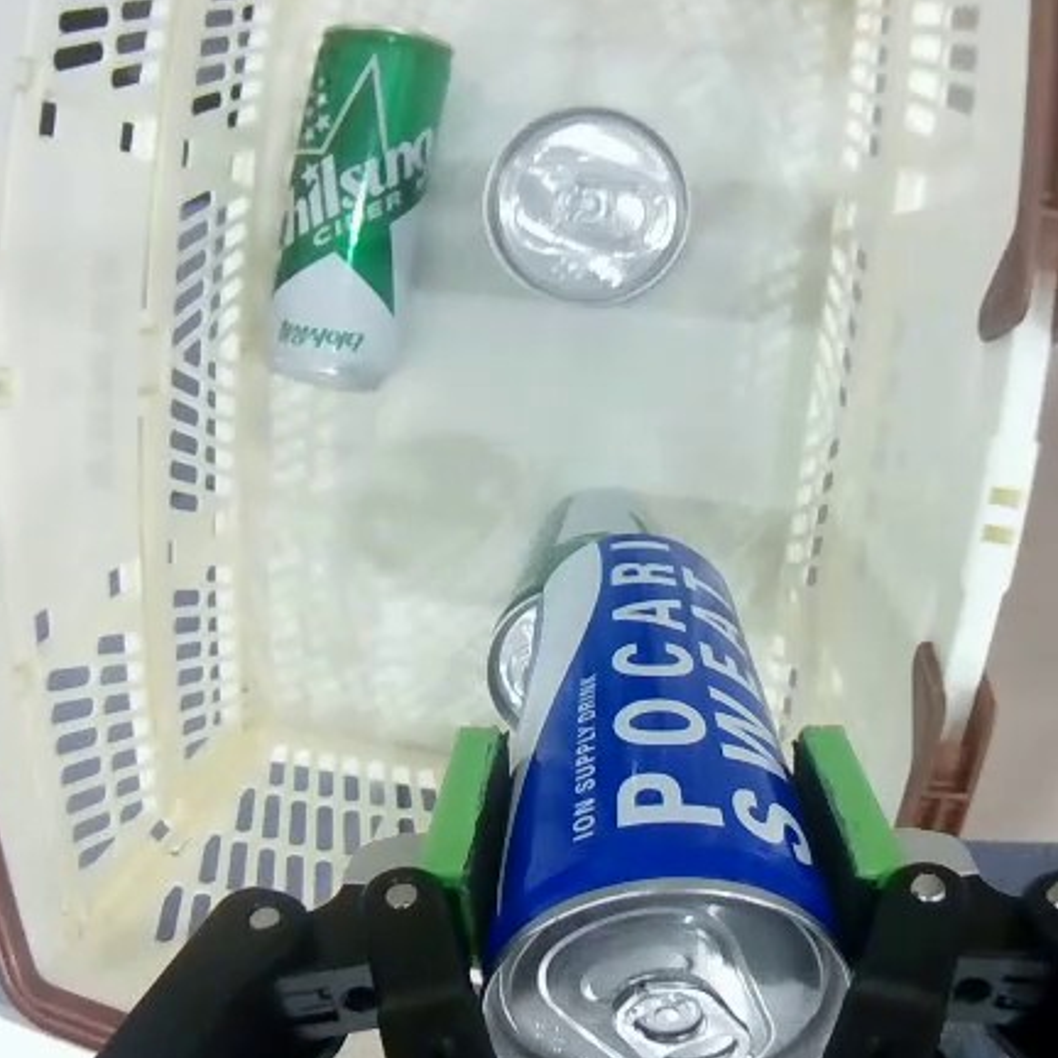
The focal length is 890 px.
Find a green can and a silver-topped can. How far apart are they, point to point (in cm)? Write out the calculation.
Green can: at (351, 209), depth ≈ 28.9 cm
Silver-topped can: at (589, 204), depth ≈ 21.3 cm
Offset across the image ≈ 9.1 cm
Depth offset = 28.9 − 21.3 = 7.6 cm
Straight-line distance = √(offset across the image² + depth offset²) = √(9.1² + 7.6²) = 11.9 cm
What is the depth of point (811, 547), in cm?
31.2
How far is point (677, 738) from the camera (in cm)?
12.9
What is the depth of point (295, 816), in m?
0.337
